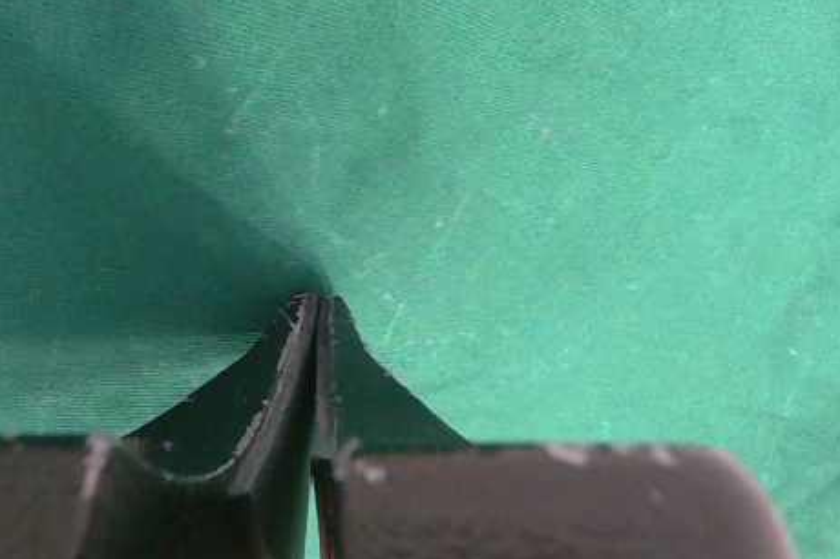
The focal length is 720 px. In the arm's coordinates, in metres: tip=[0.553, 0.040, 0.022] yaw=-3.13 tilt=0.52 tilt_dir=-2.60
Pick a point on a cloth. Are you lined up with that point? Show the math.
Cloth: at (545, 70)
Where the gripper would land: (313, 297)
Offset right in the image: about 0.050 m
Offset up in the image: about 0.042 m
Image right, in the arm's axes = (cos(yaw), sin(yaw)) = (cos(-3.13), sin(-3.13)) = (-1.000, -0.012)
Image up, in the arm's axes = (-sin(yaw), cos(yaw)) = (0.012, -1.000)
Move = offset right * image right + offset up * image up = 0.050 * (-1.000, -0.012) + 0.042 * (0.012, -1.000) = (-0.049, -0.043) m
Goal = tip + move = (0.553, 0.040) + (-0.049, -0.043) = (0.504, -0.003) m
Length of the move = sqrt((-0.049)^2 + (-0.043)^2) = 0.065 m
Lined up (within 0.02 m)? 0.065 >= 0.02, so no
